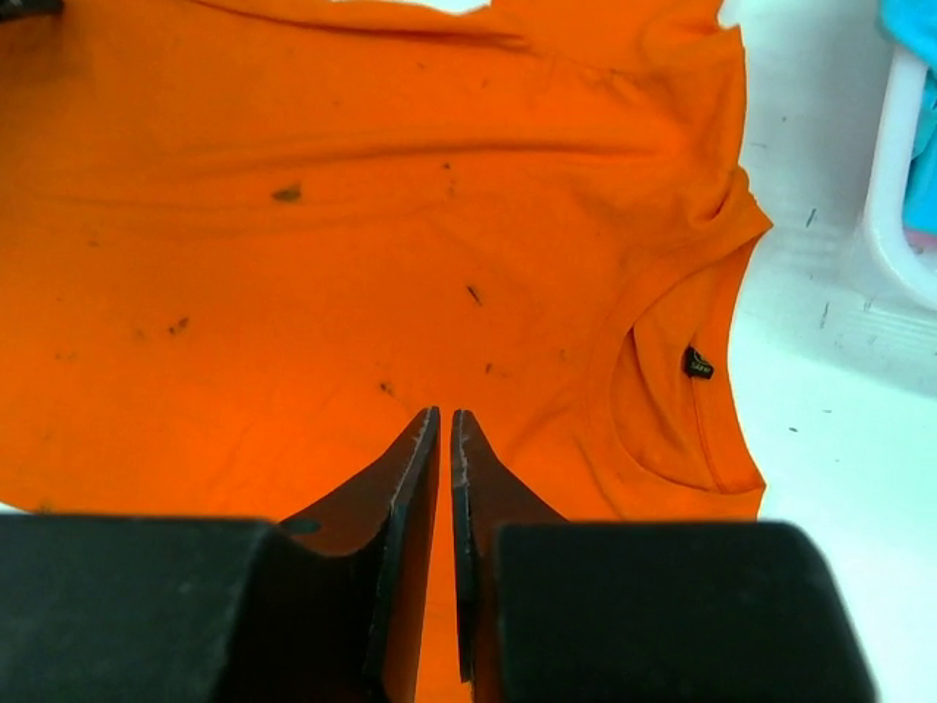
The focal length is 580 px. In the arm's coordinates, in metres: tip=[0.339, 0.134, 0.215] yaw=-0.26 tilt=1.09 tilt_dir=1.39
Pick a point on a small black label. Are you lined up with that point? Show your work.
Small black label: at (697, 366)
Spot straight below the gripper: (507, 452)
Offset right in the picture ≈ 0.109 m
Offset up in the picture ≈ 0.048 m
Picture right, in the arm's axes = (cos(yaw), sin(yaw)) = (cos(-0.26), sin(-0.26)) = (0.966, -0.257)
Picture up, in the arm's axes = (-sin(yaw), cos(yaw)) = (0.257, 0.966)
Move = offset right · picture right + offset up · picture up = 0.109 · (0.966, -0.257) + 0.048 · (0.257, 0.966) = (0.118, 0.018) m
Target = tip + move = (0.339, 0.134) + (0.118, 0.018) = (0.457, 0.152) m
Length of the move = √(0.118² + 0.018²) = 0.119 m
Lined up (within 0.02 m)? 0.119 ≥ 0.02, so no
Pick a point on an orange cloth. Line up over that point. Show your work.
Orange cloth: at (297, 223)
Spot straight below the gripper: (507, 452)
Offset right in the picture ≈ -0.138 m
Offset up in the picture ≈ 0.150 m
Picture right, in the arm's axes = (cos(yaw), sin(yaw)) = (cos(-0.26), sin(-0.26)) = (0.966, -0.257)
Picture up, in the arm's axes = (-sin(yaw), cos(yaw)) = (0.257, 0.966)
Move = offset right · picture right + offset up · picture up = -0.138 · (0.966, -0.257) + 0.150 · (0.257, 0.966) = (-0.095, 0.180) m
Target = tip + move = (0.339, 0.134) + (-0.095, 0.180) = (0.244, 0.314) m
Length of the move = √((-0.095)² + 0.180²) = 0.204 m
Already lined up (within 0.02 m)? 0.204 ≥ 0.02, so no
